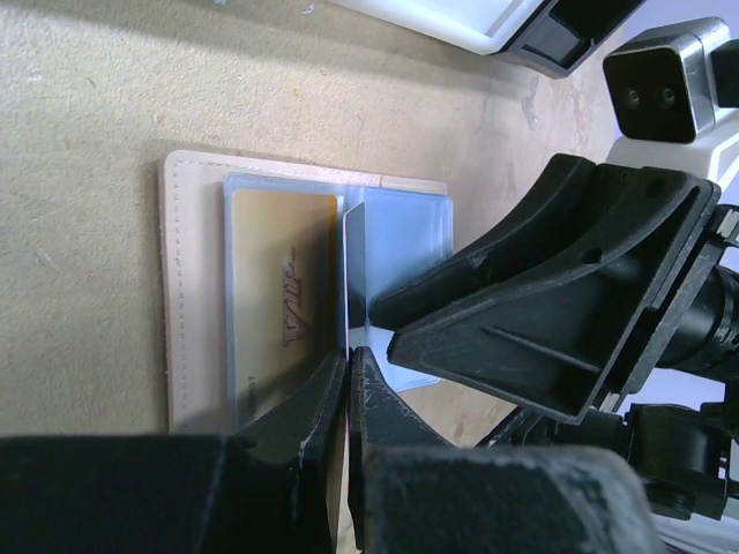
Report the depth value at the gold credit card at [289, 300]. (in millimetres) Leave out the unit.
156
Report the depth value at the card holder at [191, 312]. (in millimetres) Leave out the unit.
132
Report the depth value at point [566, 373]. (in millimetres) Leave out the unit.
181
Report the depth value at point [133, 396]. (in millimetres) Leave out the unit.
121
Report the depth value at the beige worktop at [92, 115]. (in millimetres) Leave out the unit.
106
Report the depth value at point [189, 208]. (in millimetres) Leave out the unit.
128
